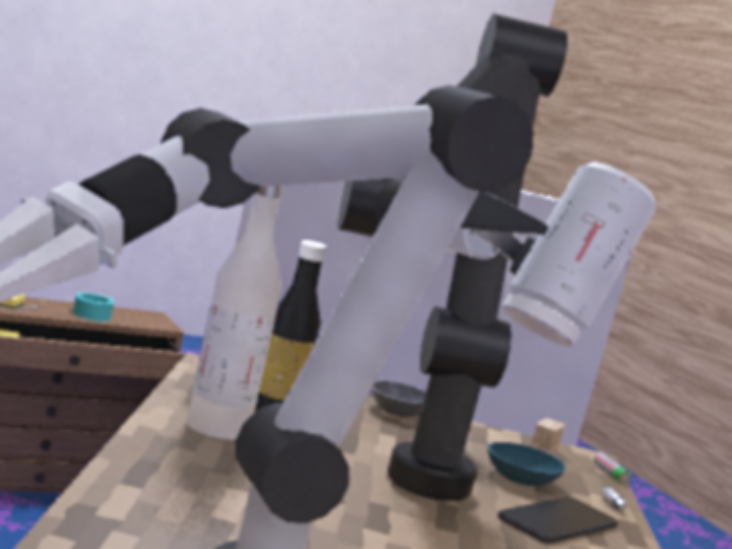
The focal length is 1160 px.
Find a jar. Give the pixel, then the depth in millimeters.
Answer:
[580,254], 965 millimeters

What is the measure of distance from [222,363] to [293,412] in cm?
41.6

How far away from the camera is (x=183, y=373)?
155.9cm

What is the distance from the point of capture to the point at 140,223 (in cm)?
91.2

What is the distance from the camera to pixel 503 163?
2.976 ft

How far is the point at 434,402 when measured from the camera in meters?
1.31

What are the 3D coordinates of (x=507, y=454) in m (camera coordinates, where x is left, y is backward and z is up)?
(-0.182, -1.490, -0.232)

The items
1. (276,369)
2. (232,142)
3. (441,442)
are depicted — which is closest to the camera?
(232,142)

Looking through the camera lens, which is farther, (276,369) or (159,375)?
(159,375)

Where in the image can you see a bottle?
(238,327)

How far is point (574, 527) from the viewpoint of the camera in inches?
51.35

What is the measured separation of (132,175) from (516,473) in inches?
27.33

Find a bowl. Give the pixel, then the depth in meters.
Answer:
[402, 394], 1.652 meters

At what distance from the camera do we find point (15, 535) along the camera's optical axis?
2.71 metres

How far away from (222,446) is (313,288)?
0.22 metres

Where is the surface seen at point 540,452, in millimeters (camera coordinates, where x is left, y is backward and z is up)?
(-224, -1491, -229)

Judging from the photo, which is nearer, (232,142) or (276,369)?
(232,142)

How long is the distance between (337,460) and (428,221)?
0.20 meters

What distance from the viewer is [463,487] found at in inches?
51.81

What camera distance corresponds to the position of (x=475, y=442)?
156.3 centimetres
